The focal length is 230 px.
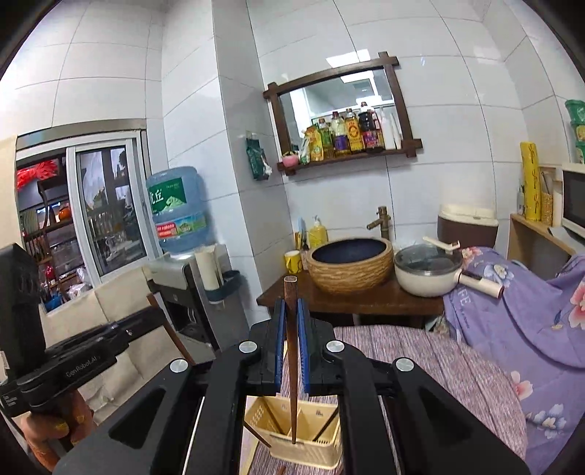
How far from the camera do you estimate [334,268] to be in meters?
0.834

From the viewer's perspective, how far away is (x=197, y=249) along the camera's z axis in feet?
3.138

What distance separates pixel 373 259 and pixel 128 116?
4.735 ft

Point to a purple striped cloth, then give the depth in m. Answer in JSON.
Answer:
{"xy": [439, 365], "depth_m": 0.415}

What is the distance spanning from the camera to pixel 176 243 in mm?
935

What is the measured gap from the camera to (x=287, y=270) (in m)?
1.264

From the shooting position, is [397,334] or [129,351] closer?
[397,334]

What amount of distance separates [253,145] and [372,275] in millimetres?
813

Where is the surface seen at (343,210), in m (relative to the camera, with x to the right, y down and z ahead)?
(0.275, -0.194, 1.194)

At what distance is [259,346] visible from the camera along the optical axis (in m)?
0.078

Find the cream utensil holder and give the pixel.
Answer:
[311,446]

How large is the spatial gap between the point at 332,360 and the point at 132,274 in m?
1.202

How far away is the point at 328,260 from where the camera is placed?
108.7cm

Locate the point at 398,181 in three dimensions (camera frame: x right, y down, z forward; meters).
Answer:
(0.534, -0.328, 1.016)

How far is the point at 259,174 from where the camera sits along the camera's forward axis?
1023 millimetres

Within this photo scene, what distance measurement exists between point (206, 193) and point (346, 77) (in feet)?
3.190

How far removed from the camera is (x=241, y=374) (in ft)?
0.210

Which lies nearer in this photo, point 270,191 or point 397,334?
point 397,334

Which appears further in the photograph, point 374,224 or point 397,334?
point 374,224
